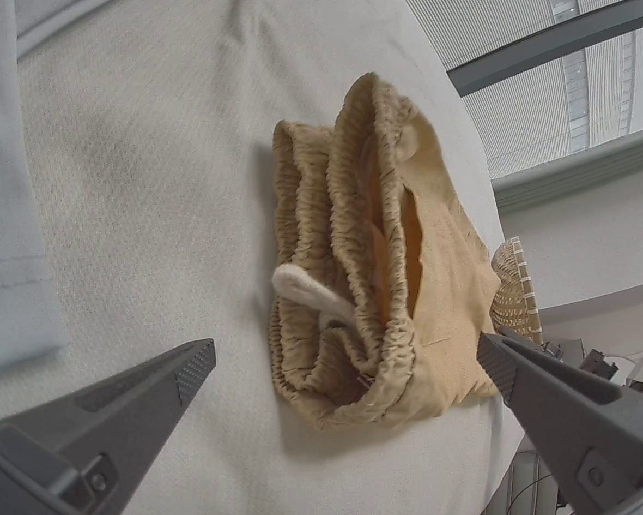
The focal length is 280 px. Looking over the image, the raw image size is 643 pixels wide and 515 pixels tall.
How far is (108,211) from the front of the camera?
0.078 meters

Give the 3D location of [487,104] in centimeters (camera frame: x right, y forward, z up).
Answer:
(87.1, 117.2, 76.5)

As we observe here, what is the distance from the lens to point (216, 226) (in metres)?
0.110

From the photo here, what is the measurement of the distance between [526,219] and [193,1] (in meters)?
2.272

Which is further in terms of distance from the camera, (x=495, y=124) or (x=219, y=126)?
(x=495, y=124)

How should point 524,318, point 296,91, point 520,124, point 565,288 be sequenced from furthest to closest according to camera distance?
point 565,288 → point 520,124 → point 524,318 → point 296,91

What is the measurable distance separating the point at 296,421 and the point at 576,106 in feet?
6.301

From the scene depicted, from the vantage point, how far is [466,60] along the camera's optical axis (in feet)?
3.473

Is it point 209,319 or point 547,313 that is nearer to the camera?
point 209,319

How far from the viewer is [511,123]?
49.36 inches

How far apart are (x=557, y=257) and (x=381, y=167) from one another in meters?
2.155

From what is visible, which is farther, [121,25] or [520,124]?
[520,124]

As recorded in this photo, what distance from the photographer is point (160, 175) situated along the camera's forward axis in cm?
9.3

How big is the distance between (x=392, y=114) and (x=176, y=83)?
10.1 cm

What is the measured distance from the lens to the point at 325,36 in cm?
20.3

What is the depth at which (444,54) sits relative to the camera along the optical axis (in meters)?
1.042

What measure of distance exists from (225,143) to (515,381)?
0.144 meters

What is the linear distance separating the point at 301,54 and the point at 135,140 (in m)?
0.147

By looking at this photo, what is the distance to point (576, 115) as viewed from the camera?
1109 millimetres

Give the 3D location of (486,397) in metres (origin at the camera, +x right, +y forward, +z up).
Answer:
(0.242, 0.375, -0.222)

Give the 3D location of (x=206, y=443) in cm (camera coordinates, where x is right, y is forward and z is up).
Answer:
(-4.1, 9.2, -6.9)

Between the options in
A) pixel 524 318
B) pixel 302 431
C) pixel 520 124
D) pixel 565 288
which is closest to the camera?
pixel 302 431

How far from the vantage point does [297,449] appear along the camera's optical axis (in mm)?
123
